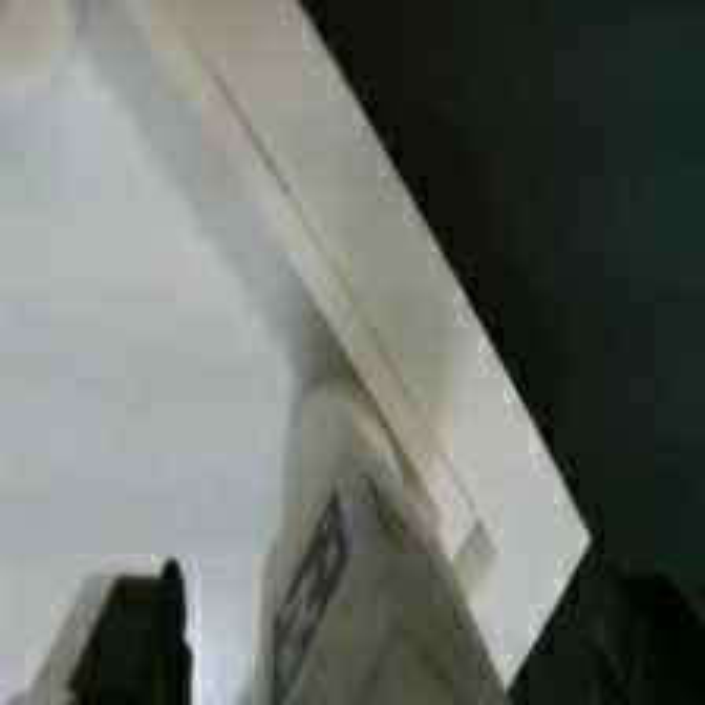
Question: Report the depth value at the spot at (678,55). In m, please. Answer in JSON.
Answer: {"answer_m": 0.147}

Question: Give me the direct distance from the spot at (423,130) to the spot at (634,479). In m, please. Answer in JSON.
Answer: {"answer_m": 0.095}

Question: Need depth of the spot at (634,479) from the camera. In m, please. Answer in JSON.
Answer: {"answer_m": 0.162}

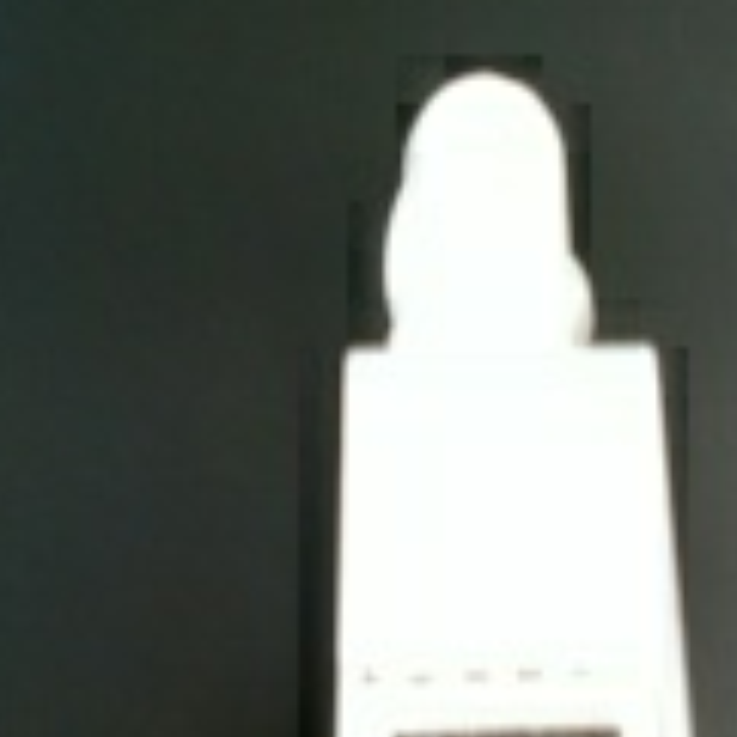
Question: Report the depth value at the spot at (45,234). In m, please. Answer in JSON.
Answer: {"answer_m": 0.136}

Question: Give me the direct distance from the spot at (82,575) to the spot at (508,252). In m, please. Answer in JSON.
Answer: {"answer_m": 0.060}

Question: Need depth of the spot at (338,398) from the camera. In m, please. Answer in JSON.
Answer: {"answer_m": 0.126}

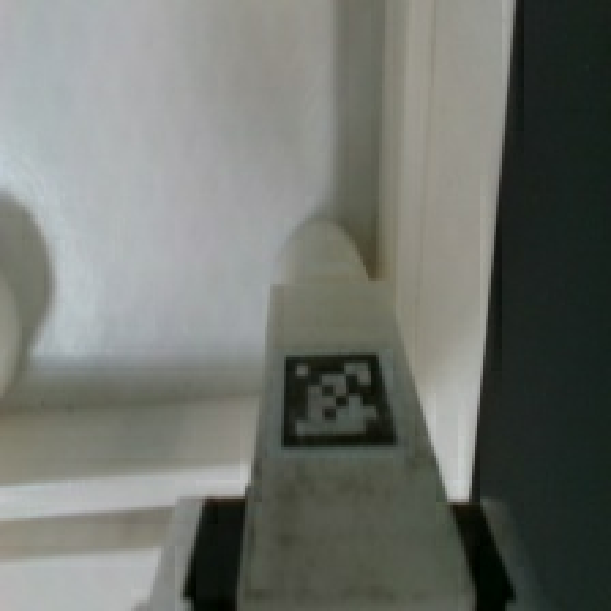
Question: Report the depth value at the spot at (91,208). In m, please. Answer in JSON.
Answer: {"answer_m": 0.128}

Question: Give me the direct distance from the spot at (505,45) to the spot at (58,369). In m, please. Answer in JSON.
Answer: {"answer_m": 0.140}

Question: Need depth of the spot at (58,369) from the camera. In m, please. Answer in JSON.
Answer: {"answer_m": 0.138}

